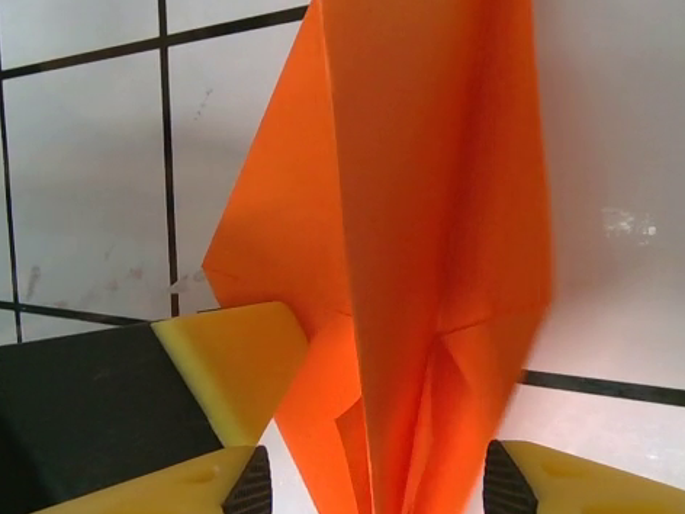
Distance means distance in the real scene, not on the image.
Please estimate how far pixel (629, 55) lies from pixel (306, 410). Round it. Approximately 13 centimetres.
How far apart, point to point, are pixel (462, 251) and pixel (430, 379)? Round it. ~4 centimetres
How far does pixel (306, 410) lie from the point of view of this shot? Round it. I'd estimate 17 centimetres.
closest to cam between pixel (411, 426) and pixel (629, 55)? Pixel (629, 55) sits closer.
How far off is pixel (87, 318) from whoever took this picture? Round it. Approximately 23 centimetres.
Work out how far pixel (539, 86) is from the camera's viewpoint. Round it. Roughly 14 centimetres from the viewpoint.
